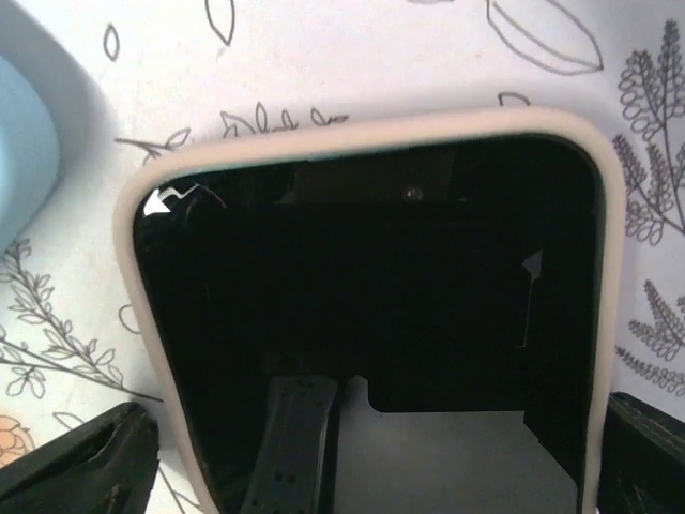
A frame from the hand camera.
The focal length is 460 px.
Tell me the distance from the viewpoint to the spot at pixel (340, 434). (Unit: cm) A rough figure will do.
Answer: The camera is 10 centimetres from the spot at pixel (340, 434).
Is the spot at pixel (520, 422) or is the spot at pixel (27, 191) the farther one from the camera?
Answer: The spot at pixel (520, 422), it's more distant.
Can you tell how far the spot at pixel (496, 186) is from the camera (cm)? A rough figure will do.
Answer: I'd say 8 centimetres.
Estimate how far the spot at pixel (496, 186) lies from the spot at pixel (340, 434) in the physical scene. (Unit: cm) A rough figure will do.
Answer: My estimate is 6 centimetres.
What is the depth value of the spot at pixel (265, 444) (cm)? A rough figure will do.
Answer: Roughly 8 centimetres from the viewpoint.
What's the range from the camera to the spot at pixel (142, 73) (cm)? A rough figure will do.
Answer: I'd say 7 centimetres.
